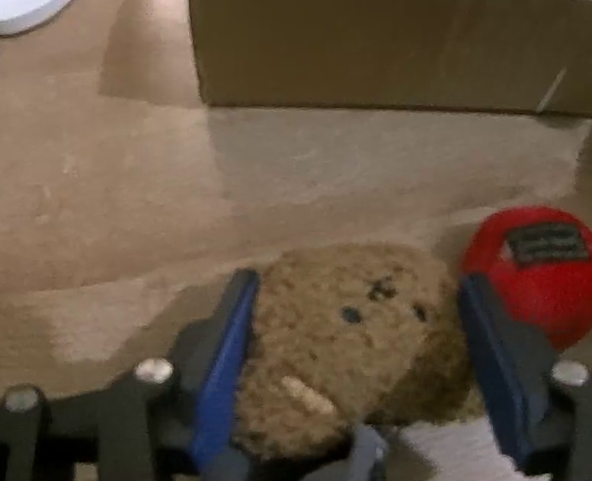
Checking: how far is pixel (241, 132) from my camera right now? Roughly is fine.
It's roughly 7 inches from the lens.
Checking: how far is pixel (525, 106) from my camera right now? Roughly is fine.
It's roughly 7 inches from the lens.
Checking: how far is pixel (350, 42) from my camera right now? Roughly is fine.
It's roughly 6 inches from the lens.
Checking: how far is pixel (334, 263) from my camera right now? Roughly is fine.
It's roughly 5 inches from the lens.
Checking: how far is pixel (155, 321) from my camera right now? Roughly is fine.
It's roughly 5 inches from the lens.
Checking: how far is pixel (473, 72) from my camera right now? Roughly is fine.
It's roughly 6 inches from the lens.
